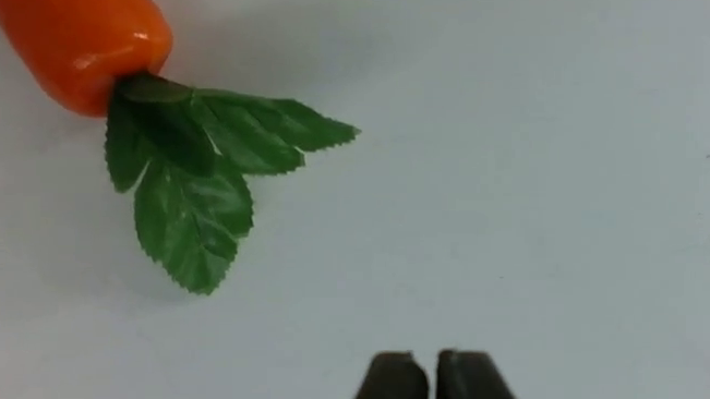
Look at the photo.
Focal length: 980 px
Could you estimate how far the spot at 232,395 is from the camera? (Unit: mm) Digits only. 308
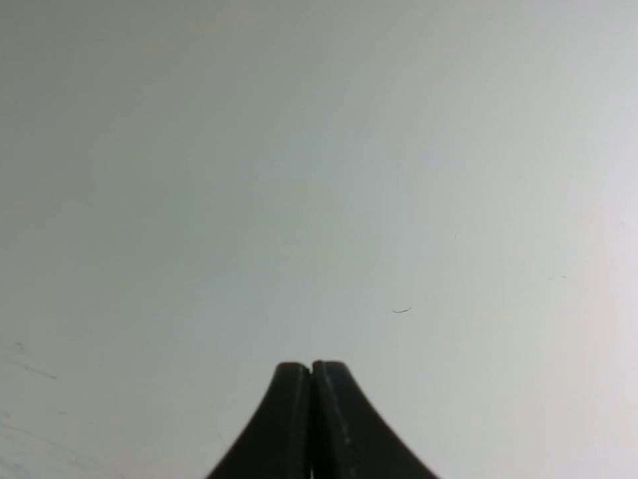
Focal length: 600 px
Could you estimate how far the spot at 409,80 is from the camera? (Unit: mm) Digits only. 403
